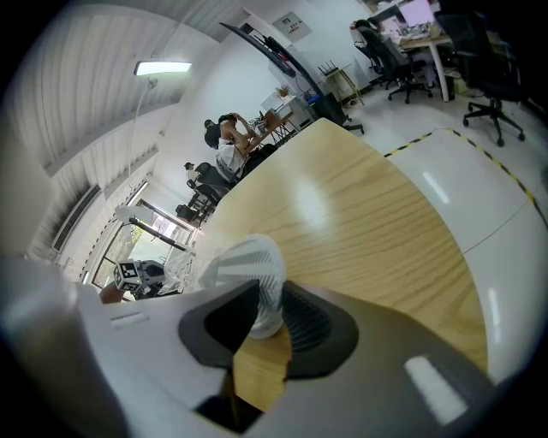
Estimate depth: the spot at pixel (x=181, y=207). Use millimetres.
4138

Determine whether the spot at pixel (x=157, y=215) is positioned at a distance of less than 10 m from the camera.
yep

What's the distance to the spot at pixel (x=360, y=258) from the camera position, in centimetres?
10.3

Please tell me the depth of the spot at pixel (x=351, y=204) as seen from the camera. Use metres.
0.140

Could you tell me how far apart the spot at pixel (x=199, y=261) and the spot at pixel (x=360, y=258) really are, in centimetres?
46.0

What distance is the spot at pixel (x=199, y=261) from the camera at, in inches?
15.8

